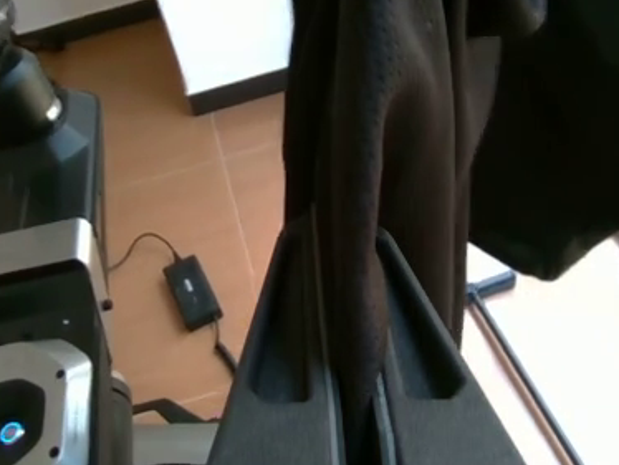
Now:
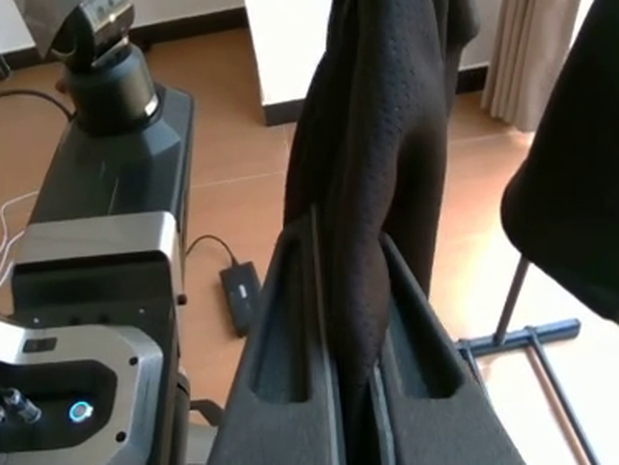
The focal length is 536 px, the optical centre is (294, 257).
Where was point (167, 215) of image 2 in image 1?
[82, 221]
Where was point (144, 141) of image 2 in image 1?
[51, 148]
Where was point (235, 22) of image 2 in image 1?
[147, 13]
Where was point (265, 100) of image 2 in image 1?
[189, 90]
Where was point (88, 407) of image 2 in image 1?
[19, 428]
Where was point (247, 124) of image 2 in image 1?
[173, 117]
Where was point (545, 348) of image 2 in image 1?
[486, 302]
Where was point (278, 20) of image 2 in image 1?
[191, 7]
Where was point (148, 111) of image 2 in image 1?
[50, 116]
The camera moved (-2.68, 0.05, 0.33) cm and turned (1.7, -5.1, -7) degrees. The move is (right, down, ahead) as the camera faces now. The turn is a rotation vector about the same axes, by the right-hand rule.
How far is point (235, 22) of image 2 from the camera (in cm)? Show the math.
In image 1: (147, 13)
Lens distortion: small
Without the rotation = (147, 13) rotated by (-1.7, 5.1, 7) degrees = (227, 23)
Parallax in x = 227 - 235 = -8 px, too small to triangulate
Depth by eye ≈ 253.9 cm
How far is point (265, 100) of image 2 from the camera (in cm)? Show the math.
In image 1: (189, 90)
Lens distortion: small
Without the rotation = (189, 90) rotated by (-1.7, 5.1, 7) degrees = (258, 101)
Parallax in x = 258 - 265 = -7 px, too small to triangulate
Depth by eye ≈ 190.1 cm
